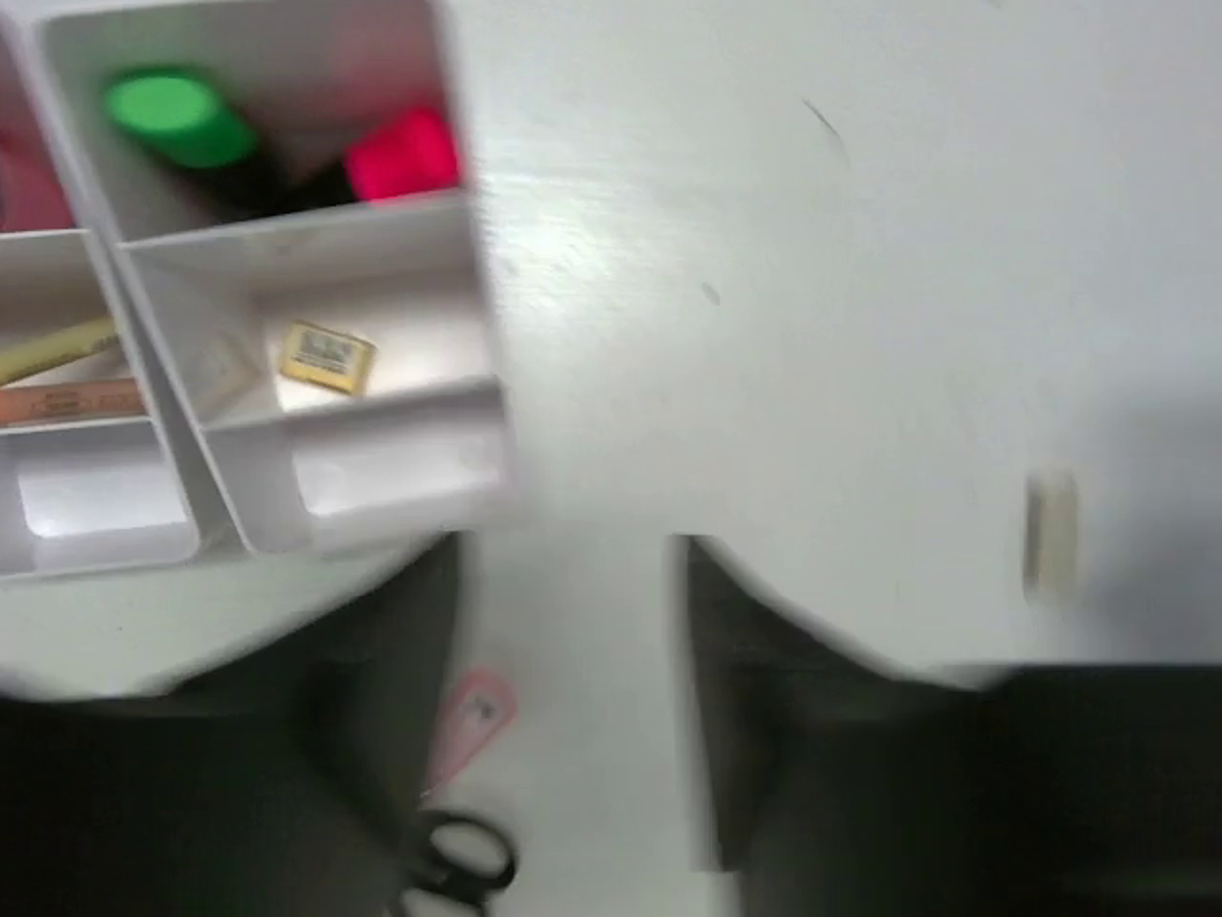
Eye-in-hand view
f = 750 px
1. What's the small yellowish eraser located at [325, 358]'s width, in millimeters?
23 mm
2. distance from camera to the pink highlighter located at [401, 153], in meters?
0.242 m
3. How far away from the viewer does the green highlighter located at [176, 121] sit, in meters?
0.198 m
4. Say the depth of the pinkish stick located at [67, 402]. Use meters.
0.249 m
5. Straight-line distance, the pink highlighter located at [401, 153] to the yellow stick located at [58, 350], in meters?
0.136 m
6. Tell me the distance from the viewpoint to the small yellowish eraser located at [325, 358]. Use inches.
11.8 in
